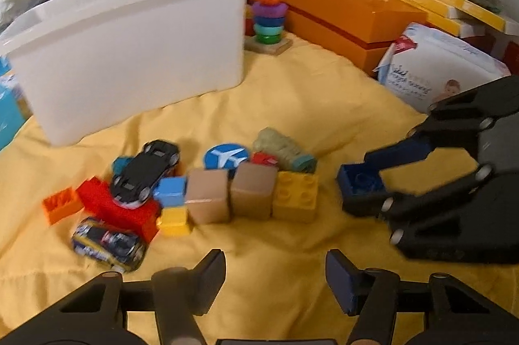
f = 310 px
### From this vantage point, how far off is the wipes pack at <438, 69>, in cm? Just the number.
27.6

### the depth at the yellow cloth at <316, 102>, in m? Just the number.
0.308

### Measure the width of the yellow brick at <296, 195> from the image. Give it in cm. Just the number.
3.1

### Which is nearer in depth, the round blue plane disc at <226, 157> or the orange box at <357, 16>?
round blue plane disc

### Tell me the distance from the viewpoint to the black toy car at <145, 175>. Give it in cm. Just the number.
19.9

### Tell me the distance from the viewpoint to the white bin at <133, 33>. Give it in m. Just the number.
0.221

